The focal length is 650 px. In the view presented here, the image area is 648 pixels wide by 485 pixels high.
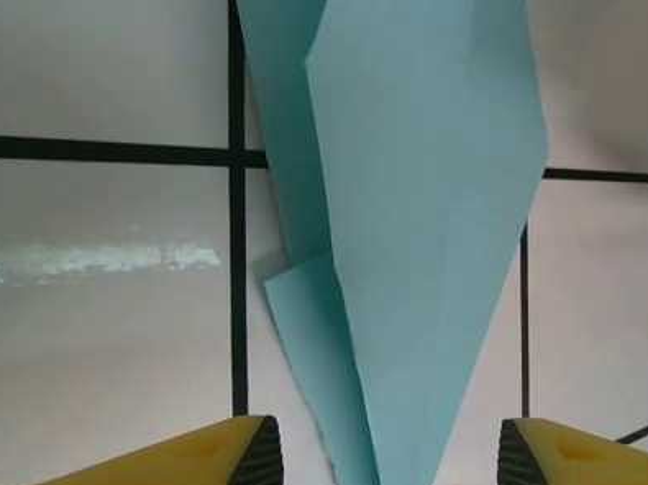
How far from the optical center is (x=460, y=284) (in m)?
0.183

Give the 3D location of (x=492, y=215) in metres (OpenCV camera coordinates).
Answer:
(0.051, -0.008, 0.191)

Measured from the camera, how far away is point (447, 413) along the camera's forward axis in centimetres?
18.2

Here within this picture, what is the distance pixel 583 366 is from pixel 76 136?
180mm

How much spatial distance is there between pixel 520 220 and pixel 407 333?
2.36 inches

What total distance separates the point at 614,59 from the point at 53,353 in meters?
0.210

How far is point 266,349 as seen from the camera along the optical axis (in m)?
0.148

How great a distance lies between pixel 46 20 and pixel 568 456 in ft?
0.365

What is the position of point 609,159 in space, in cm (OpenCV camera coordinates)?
(10.5, -3.0, 23.0)

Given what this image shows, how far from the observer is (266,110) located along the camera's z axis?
145 millimetres

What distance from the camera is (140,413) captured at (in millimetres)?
132

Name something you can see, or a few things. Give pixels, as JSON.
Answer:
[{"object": "plane", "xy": [417, 176]}]

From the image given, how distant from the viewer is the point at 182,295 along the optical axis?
0.136 m

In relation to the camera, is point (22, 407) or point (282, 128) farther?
point (282, 128)

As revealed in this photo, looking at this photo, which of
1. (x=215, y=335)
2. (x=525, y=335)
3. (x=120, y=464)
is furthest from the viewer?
(x=525, y=335)

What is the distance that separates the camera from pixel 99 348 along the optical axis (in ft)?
0.416

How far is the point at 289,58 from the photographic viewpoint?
14.8cm

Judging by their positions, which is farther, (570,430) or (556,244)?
(556,244)
